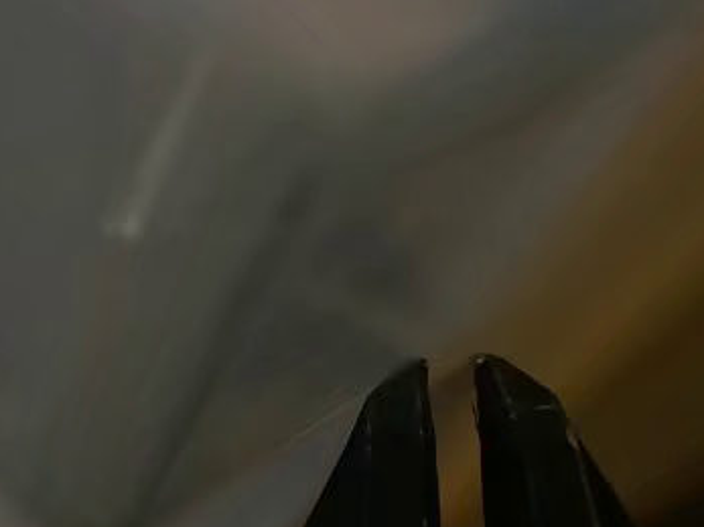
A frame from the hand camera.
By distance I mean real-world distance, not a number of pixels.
Question: how far between the spot at (384, 493) and the spot at (540, 465)
Answer: They're about 0.015 meters apart.

Question: How far off is the spot at (412, 493) from whoever took this picture?
Answer: The spot at (412, 493) sits about 0.077 meters away.

Question: Tell me the distance from the viewpoint to the spot at (362, 442).
Answer: Its depth is about 0.087 meters.

Question: what is distance of the spot at (384, 493) to the camera
Answer: Looks like 0.078 meters.

Question: Depth to the spot at (540, 465), please.
Answer: I'd say 0.078 meters.

